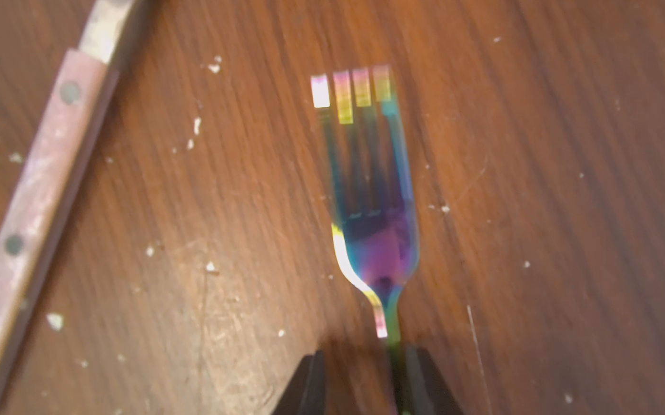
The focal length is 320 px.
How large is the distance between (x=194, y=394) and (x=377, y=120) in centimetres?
10.2

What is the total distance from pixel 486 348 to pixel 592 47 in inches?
3.76

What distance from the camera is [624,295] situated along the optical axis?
95 mm

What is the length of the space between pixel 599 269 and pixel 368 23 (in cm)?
10.3

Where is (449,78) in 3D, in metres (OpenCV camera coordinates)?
(0.038, -0.039, 0.099)

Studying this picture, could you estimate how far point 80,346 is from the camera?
113 millimetres

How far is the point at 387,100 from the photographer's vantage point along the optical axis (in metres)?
0.10

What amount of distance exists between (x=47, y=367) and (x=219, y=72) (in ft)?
0.36

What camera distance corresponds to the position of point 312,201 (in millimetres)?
105

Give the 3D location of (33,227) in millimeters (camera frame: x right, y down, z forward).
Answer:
(-93, 5, 105)

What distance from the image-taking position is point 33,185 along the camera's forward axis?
10.5 cm

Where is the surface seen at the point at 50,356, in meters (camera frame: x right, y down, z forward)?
(-0.094, 0.046, 0.114)

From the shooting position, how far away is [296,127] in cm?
10.6

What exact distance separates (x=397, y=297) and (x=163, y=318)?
0.254ft

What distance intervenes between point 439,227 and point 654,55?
0.279ft

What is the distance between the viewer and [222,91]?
109mm

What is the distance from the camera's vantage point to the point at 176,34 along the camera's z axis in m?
0.11

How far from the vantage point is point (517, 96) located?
0.10 meters
